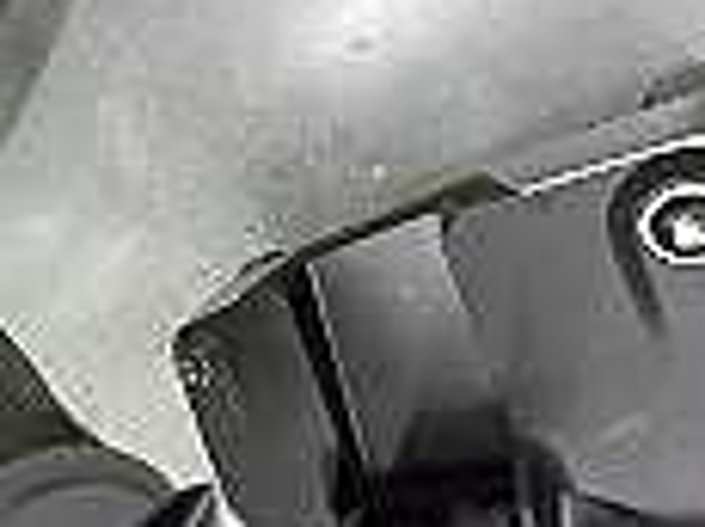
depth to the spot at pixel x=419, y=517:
50.9 cm
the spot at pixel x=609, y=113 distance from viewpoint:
63.0 cm
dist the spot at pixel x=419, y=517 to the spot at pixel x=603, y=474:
16.4 cm
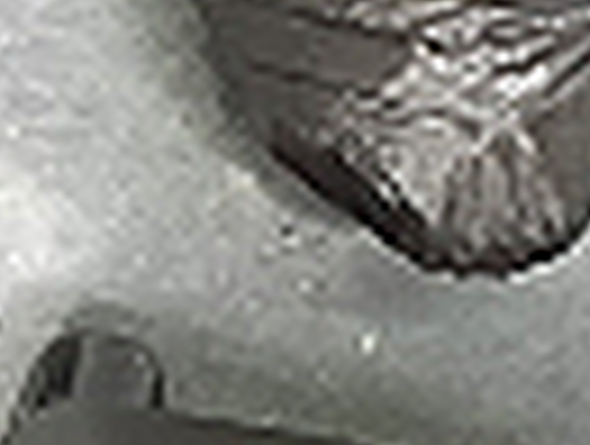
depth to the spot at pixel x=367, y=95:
48.3 cm
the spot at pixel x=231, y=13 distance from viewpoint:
52.0 cm
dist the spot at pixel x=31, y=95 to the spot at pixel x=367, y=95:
27.7 cm
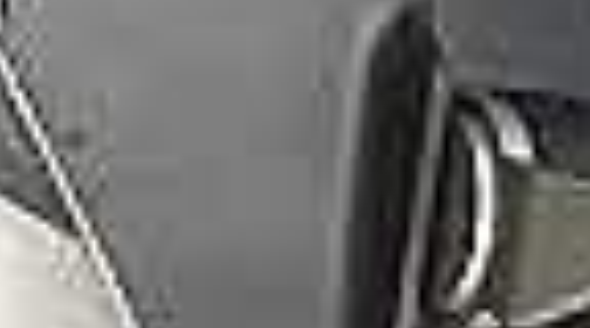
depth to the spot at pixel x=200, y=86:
40.2 cm
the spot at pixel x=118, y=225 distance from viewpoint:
39.6 cm
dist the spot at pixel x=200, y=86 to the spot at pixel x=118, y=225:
8.1 cm
